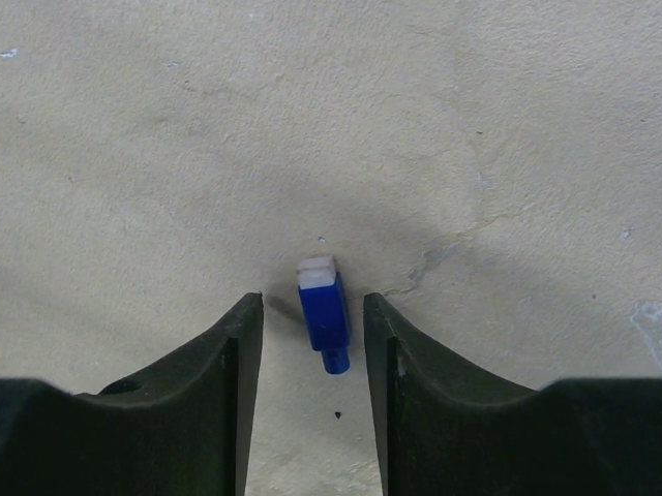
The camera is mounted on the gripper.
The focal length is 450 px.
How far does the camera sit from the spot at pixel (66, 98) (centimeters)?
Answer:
14.2 cm.
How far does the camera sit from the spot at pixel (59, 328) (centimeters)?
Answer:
17.2 cm.
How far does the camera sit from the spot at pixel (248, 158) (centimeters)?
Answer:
14.2 cm.
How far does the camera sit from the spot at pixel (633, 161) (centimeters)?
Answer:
12.9 cm.
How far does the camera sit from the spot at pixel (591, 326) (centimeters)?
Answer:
14.6 cm.
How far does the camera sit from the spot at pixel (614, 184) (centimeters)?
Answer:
13.2 cm.
